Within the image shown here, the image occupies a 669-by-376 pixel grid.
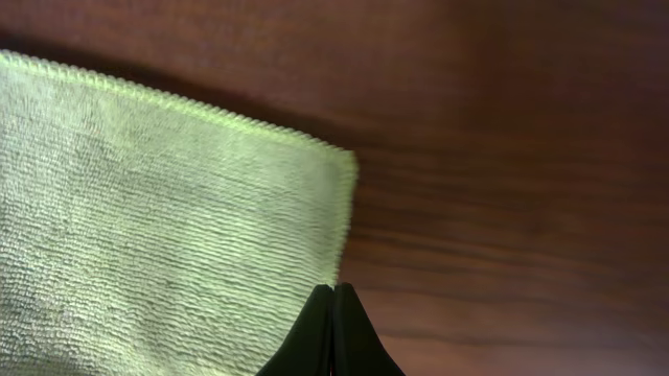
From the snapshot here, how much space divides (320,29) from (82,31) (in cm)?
9.0

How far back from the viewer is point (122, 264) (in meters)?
0.123

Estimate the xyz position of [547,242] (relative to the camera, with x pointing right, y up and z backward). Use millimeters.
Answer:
(89, -23, -139)

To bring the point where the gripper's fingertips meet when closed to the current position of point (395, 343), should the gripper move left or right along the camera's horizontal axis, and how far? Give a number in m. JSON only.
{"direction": "right", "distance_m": 0.026}

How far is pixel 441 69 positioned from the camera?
0.135 metres

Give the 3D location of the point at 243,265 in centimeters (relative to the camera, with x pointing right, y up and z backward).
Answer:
(-3.3, -2.9, -12.5)

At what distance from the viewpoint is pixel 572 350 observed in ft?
0.458

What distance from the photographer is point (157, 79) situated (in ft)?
0.422

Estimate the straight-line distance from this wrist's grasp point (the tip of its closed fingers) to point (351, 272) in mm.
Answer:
39

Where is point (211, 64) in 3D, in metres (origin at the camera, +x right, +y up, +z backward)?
(-0.046, 0.047, -0.130)

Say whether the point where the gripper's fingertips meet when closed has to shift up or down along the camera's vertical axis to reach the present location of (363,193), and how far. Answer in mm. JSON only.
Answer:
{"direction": "up", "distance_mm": 32}

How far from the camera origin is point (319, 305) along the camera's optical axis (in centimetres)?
7.9

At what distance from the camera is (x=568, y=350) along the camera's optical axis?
0.139 metres

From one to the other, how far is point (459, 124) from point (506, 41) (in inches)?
1.57

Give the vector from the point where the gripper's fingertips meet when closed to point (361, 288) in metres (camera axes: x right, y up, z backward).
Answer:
(0.012, -0.005, -0.039)

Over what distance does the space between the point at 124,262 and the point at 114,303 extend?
0.015 metres

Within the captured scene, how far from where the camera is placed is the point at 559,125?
139 millimetres

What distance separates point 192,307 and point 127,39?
0.104m

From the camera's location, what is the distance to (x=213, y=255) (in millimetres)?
125

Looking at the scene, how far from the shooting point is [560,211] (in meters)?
0.139

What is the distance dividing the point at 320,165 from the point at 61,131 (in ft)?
0.312

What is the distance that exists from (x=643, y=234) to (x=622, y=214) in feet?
0.041
